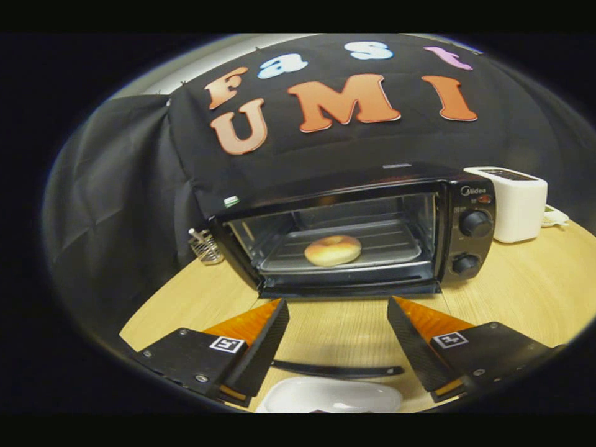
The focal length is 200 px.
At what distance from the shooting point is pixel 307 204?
230 mm

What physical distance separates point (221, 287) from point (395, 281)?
0.41 metres

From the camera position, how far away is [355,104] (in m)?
0.55

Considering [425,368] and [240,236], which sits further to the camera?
[240,236]

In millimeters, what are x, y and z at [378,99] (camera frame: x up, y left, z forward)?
(472, -235, 507)

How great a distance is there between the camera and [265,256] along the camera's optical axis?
13.71 inches

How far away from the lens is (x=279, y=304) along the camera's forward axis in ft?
0.47

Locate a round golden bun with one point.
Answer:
(333, 250)

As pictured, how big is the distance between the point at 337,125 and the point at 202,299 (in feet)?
2.35

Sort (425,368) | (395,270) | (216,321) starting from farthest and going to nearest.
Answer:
(216,321) > (395,270) > (425,368)

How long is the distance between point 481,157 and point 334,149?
55.0 centimetres

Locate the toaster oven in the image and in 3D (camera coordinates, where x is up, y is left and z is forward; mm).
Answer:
(361, 233), at (-19, -111, 345)

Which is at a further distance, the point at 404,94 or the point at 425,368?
the point at 404,94

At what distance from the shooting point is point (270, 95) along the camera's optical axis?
0.61 meters

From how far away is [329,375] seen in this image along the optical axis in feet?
0.54

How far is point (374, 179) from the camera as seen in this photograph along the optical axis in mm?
235

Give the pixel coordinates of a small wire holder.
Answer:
(203, 246)

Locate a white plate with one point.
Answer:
(330, 397)

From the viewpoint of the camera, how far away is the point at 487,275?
0.20 metres

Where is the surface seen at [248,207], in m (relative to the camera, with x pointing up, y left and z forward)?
(0.026, 0.070, 0.275)

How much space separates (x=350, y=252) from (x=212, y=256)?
0.52 metres

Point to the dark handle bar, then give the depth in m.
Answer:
(337, 370), 0.169 m

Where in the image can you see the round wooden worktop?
(529, 292)
